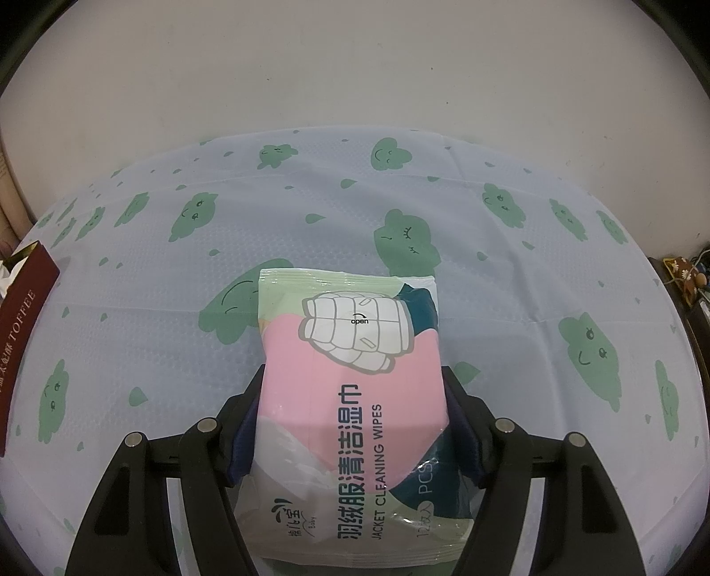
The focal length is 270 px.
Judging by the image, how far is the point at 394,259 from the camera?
170 mm

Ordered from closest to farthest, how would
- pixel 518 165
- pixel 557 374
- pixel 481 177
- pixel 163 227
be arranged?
pixel 557 374, pixel 163 227, pixel 481 177, pixel 518 165

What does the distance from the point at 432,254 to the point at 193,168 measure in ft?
1.004

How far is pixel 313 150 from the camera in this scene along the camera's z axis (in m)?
0.272

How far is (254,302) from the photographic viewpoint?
0.148 m

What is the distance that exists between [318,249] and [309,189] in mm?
80

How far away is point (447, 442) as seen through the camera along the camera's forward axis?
80mm

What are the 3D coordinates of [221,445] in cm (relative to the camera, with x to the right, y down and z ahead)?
(-4.0, 4.3, 6.7)

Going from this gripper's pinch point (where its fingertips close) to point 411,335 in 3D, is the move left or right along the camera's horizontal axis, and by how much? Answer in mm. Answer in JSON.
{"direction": "right", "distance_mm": 22}

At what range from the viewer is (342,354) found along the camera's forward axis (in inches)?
4.02

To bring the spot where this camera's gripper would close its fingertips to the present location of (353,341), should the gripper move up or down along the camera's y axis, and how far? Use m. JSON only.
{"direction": "up", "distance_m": 0.021}

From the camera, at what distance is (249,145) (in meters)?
0.293

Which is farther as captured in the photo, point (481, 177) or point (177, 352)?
point (481, 177)

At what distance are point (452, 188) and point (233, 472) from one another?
263 mm

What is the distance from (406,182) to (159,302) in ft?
0.737

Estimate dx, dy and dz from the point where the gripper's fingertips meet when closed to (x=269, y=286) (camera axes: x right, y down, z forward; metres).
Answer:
(-0.043, -0.044, 0.003)

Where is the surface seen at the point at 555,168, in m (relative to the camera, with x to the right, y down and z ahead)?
(0.309, -0.205, 0.298)

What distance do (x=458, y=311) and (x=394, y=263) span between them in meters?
0.049

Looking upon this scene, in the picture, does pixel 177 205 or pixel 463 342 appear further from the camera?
pixel 177 205

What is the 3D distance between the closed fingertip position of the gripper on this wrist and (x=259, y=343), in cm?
5.1

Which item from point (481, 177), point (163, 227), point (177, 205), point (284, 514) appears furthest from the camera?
point (481, 177)

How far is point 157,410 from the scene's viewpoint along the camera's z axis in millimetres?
105

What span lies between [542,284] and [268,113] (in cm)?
37.1

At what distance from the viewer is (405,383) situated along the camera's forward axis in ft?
0.314

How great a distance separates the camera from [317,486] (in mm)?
70

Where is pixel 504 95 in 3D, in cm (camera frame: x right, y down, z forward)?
(19.7, -26.9, 24.0)

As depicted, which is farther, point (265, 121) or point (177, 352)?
point (265, 121)
